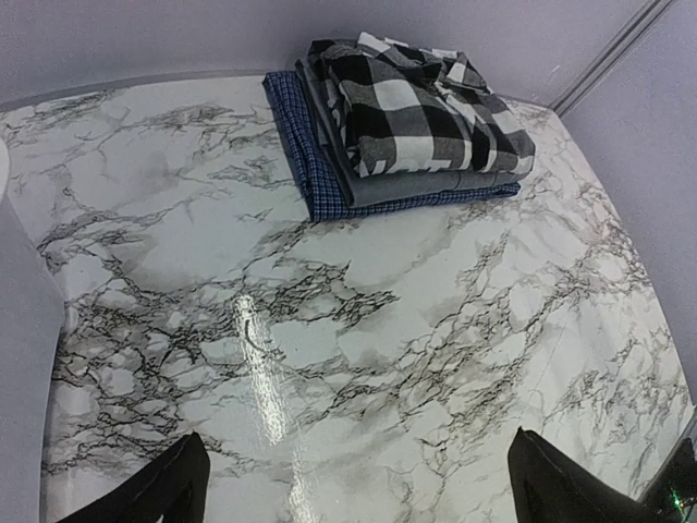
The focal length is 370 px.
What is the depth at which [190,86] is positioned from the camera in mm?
376

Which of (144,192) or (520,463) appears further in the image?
(144,192)

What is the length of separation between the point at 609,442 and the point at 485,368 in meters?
0.236

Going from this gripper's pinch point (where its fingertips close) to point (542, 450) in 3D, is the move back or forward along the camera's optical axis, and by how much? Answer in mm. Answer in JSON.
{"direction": "back", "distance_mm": 18}

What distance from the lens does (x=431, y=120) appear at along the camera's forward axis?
0.327 metres

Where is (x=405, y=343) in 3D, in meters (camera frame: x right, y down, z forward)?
(0.046, 0.068, 0.331)

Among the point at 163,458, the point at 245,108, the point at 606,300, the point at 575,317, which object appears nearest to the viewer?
the point at 163,458

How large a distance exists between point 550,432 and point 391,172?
0.325 metres

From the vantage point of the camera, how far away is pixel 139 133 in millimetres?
329

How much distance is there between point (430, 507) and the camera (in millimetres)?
271

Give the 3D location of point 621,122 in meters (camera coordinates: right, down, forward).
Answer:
(0.560, -0.308, 0.592)

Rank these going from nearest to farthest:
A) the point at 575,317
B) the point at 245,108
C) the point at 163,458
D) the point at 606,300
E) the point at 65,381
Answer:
the point at 163,458 < the point at 65,381 < the point at 245,108 < the point at 575,317 < the point at 606,300

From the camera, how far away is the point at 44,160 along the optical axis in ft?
0.910

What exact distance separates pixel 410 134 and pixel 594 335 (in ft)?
1.203

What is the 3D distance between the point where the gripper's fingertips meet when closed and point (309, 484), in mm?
200

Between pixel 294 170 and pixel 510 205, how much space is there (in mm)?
293

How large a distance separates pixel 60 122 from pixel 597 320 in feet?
2.396

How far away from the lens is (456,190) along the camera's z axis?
39.2 centimetres

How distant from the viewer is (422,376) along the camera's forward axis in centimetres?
32.2

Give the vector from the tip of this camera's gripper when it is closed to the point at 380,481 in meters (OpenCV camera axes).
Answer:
(0.020, 0.122, 0.177)

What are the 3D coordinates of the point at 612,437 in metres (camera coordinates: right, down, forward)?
(0.339, 0.222, 0.368)

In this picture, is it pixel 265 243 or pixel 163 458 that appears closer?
pixel 163 458

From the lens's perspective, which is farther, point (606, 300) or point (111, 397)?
point (606, 300)

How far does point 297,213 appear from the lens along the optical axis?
351 mm

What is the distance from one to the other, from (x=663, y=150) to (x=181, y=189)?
81.6cm

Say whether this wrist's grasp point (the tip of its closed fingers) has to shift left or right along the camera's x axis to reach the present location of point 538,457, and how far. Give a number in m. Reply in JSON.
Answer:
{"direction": "right", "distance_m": 0.045}

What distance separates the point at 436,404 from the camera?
315 millimetres
